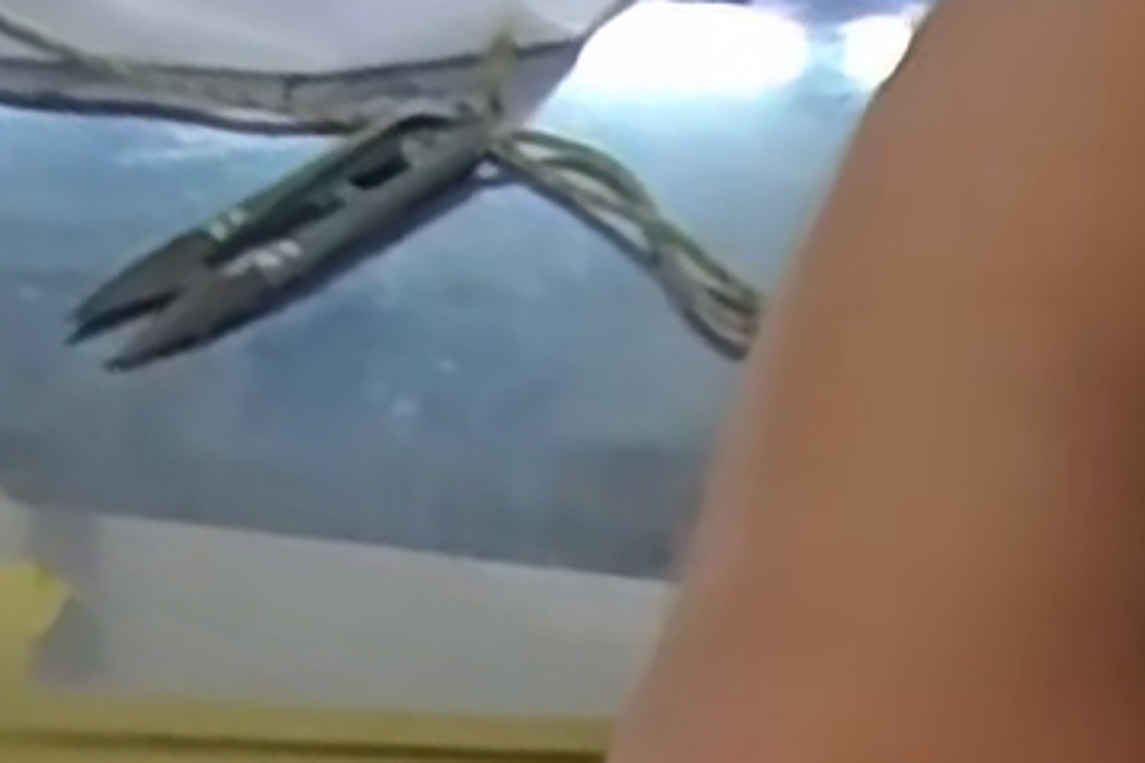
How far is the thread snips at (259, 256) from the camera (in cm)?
40.1
